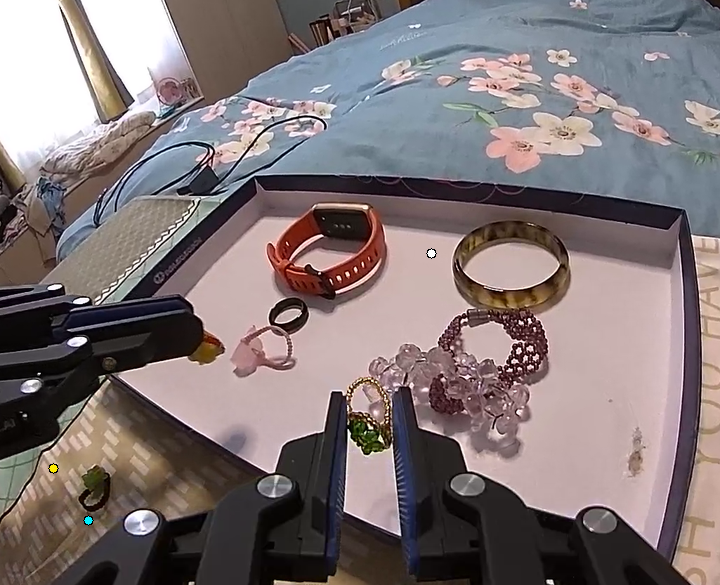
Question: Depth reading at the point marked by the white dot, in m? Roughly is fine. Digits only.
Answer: 0.25

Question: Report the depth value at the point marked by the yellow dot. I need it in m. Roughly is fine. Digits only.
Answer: 0.20

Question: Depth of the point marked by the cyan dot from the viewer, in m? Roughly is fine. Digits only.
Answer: 0.17

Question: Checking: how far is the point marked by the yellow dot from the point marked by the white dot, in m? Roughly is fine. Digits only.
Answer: 0.27

